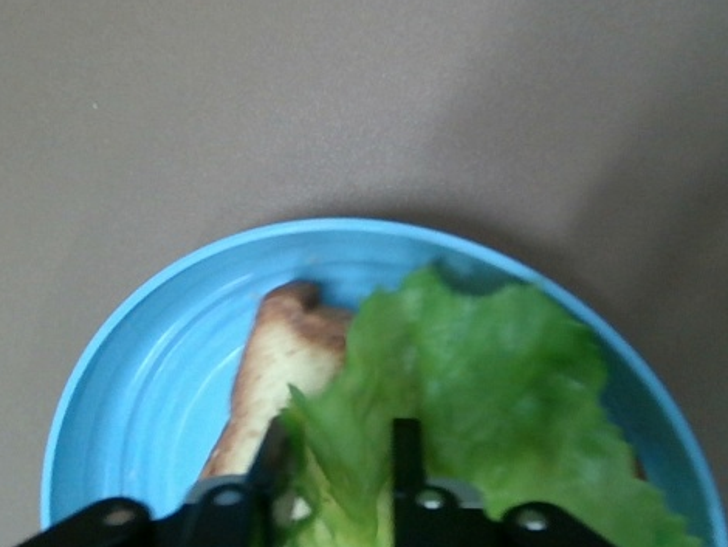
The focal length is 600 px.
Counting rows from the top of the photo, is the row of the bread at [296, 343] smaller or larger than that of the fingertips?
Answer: Smaller.
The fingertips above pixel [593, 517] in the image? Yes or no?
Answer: Yes.
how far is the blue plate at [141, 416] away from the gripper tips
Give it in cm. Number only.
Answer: 8.8
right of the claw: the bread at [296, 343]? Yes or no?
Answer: No.
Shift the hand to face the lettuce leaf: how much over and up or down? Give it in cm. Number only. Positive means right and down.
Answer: +3.7, -2.9
